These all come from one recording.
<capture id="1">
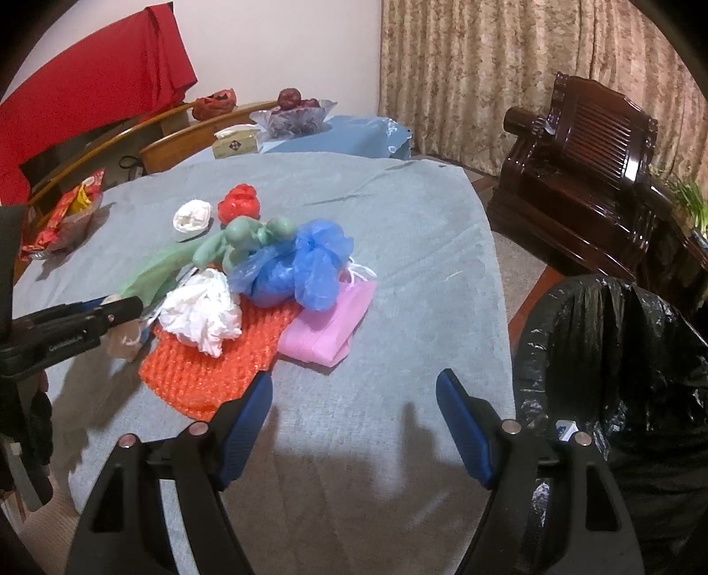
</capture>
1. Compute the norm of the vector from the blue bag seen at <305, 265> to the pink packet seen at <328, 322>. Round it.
They're about 0.04 m apart.
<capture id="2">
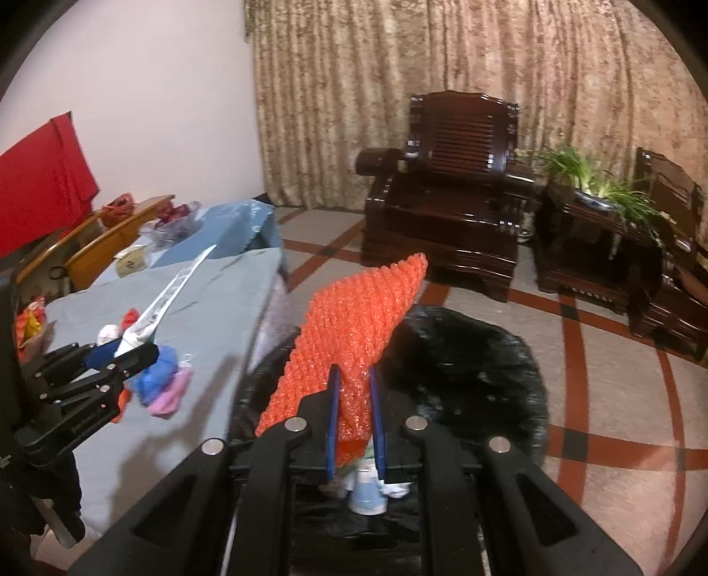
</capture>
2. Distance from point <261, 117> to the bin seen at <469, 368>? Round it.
About 2.79 m.
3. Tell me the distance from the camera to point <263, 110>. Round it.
It's roughly 2.06 m from the lens.
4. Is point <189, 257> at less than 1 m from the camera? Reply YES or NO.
YES
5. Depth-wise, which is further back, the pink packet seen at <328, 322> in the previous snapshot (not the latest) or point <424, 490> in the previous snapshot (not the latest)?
The pink packet seen at <328, 322> in the previous snapshot (not the latest), I'd say.
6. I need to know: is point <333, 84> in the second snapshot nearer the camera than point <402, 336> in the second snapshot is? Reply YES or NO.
NO
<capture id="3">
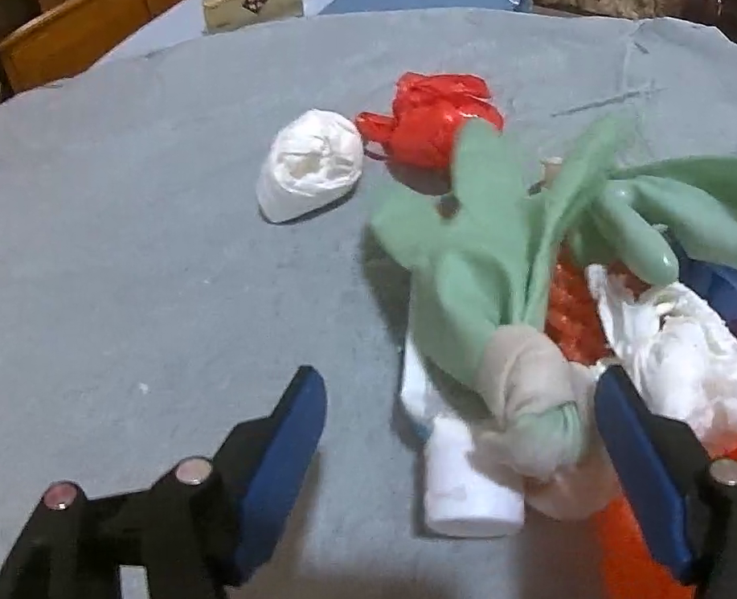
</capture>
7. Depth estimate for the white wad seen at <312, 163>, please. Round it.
Estimated at 0.24 m.
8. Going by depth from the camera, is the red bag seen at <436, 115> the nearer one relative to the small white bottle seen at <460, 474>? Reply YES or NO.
NO
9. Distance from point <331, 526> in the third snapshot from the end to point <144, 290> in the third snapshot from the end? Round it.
Approximately 0.22 m.
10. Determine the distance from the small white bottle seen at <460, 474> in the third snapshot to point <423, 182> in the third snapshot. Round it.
It comes to 0.18 m.
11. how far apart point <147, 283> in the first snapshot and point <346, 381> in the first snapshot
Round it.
0.18 m or so.
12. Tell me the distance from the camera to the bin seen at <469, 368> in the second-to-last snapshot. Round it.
The bin seen at <469, 368> in the second-to-last snapshot sits about 0.33 m away.
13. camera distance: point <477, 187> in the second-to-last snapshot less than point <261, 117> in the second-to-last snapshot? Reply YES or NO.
YES
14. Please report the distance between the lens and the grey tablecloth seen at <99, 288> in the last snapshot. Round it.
0.25 m from the camera.
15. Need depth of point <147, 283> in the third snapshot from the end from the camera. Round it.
Its depth is about 0.17 m.
